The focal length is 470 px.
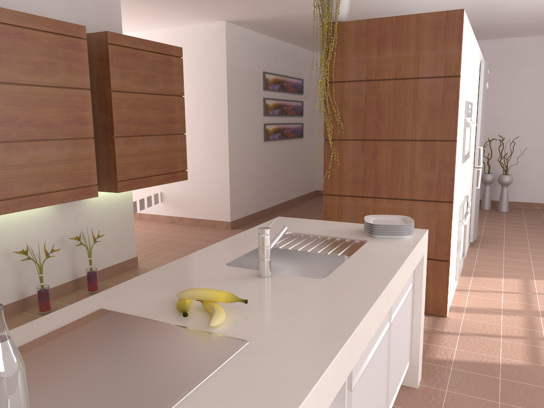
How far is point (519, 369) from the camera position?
2.54 meters

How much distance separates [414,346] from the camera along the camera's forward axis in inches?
92.3

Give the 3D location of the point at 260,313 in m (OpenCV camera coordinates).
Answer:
(-0.03, 0.31, 1.33)

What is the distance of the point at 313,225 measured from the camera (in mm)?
2447

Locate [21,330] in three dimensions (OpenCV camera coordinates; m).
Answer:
(-0.66, 0.33, 1.23)

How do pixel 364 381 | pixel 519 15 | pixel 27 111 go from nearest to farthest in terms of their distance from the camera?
pixel 364 381 < pixel 27 111 < pixel 519 15

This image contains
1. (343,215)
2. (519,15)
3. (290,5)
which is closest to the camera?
(343,215)

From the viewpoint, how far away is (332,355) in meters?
1.08

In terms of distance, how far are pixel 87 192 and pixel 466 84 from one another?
2.82m

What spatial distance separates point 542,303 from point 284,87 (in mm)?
4721

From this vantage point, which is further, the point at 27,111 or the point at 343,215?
the point at 343,215

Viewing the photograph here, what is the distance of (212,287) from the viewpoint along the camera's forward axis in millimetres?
1541

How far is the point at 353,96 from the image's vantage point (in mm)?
3261

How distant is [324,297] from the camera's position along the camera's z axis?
144cm

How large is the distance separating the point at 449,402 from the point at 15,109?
2.90 metres

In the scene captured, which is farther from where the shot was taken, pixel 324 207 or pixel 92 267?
pixel 92 267

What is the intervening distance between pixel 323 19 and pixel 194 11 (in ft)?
7.55

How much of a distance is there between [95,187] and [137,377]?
8.85ft

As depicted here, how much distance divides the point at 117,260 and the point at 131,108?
137 centimetres

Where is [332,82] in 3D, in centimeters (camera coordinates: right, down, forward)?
(43, -86, 332)

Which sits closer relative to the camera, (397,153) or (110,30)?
(397,153)

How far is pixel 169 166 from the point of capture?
13.7 feet

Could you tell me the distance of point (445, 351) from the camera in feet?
9.00
